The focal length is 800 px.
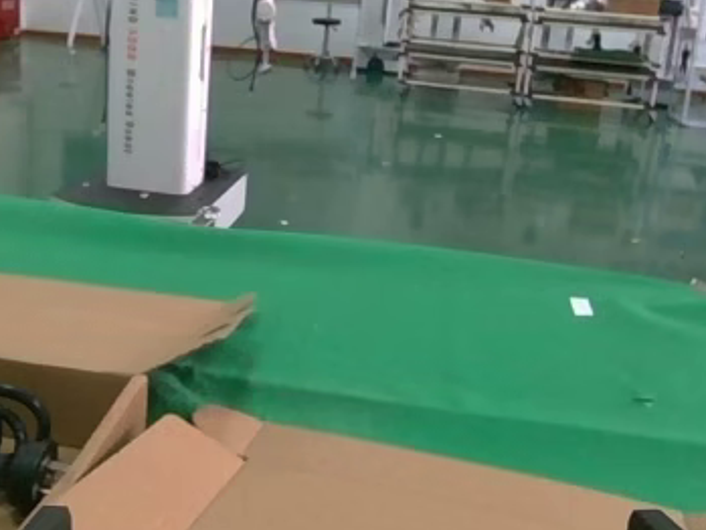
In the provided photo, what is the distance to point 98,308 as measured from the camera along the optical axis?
2.000 ft

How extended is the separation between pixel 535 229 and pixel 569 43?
9.536 ft

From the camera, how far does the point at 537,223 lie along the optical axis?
357.1 cm

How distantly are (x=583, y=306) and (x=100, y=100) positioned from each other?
4.998m

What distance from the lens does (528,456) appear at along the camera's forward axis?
1.639 feet

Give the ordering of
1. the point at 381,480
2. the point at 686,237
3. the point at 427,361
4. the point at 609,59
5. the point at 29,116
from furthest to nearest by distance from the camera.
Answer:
the point at 609,59
the point at 29,116
the point at 686,237
the point at 427,361
the point at 381,480

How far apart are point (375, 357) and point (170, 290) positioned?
20.1 centimetres

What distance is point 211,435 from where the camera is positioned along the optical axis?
0.466 meters

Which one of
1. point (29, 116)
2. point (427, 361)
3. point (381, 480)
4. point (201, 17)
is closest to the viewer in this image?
point (381, 480)

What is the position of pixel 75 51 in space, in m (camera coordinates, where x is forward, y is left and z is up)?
(6.544, 2.388, 1.837)

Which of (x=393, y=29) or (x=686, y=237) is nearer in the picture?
(x=686, y=237)

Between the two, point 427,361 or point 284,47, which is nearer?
point 427,361

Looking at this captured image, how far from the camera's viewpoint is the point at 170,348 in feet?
1.678

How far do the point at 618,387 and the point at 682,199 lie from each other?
3797 millimetres

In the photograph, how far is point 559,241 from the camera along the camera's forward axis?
336.9cm

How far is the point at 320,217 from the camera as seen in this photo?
3.405 meters

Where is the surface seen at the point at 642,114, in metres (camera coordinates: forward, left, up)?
(5.900, -2.110, 1.112)

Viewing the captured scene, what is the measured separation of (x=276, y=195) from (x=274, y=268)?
2.906 m

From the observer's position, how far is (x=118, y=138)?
2559mm

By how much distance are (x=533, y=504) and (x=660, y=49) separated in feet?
19.878

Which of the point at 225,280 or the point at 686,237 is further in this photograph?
the point at 686,237

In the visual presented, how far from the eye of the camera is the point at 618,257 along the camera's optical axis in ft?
10.642

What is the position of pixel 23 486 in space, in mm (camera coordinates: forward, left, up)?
(394, 166, -111)
